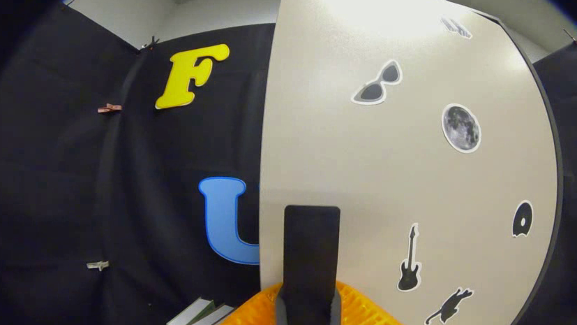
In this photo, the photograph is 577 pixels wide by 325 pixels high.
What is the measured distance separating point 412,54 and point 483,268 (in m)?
0.257

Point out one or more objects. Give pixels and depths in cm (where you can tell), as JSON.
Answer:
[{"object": "flat black handle", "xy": [310, 274]}, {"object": "cabinet door", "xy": [408, 168], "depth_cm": 16.2}]

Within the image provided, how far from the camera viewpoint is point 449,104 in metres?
0.170

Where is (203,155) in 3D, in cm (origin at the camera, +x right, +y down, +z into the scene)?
(-28.1, -3.1, 72.0)

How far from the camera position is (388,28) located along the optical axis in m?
0.182

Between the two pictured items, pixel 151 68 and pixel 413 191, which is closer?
pixel 413 191

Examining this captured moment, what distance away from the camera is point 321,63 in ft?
0.600

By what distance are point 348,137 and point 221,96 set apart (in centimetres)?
71.0

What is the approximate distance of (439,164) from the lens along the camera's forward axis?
0.529 feet

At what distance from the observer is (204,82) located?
799 mm

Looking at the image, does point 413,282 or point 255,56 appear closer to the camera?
point 413,282

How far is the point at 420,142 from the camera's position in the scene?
0.165m

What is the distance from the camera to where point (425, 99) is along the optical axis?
17.1 cm

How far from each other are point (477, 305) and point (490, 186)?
0.150 m

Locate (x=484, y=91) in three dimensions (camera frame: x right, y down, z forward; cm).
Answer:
(20.7, -9.7, 16.8)

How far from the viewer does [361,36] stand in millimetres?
184

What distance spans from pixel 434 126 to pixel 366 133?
2.55 inches
